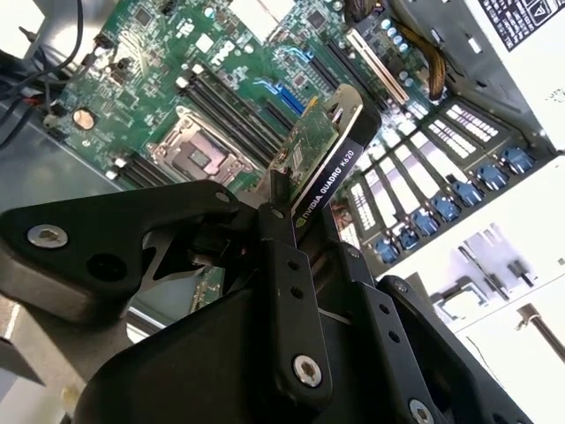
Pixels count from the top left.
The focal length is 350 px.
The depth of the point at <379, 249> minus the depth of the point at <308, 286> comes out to 21.8 centimeters.
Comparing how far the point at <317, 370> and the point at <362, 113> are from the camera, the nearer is the point at <317, 370>.
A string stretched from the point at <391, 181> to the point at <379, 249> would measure 7.9 centimeters.
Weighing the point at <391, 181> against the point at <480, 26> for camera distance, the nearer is the point at <480, 26>.
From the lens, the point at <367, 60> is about 32.0 centimeters away.
